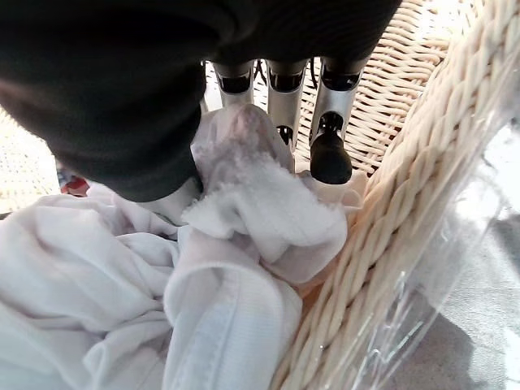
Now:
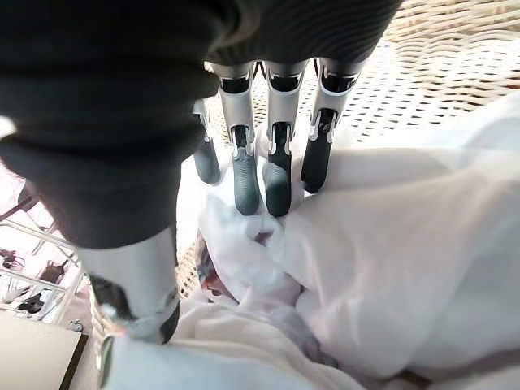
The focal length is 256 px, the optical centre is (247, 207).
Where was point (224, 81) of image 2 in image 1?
on the gripper
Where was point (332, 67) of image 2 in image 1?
on the gripper
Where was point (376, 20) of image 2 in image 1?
on the gripper
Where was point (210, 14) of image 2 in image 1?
on the gripper
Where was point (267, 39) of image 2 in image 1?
on the gripper
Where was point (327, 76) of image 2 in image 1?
on the gripper
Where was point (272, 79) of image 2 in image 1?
on the gripper
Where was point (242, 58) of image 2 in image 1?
on the gripper
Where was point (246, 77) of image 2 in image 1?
on the gripper
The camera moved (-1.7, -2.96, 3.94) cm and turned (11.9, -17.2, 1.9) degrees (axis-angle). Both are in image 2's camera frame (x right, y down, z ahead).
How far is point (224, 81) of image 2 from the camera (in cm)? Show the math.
Match in image 1: it moves with the camera, so can't triangulate
Depth ≈ 11.1 cm
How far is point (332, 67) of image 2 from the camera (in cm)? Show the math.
Match in image 1: it moves with the camera, so can't triangulate
Depth ≈ 8.6 cm
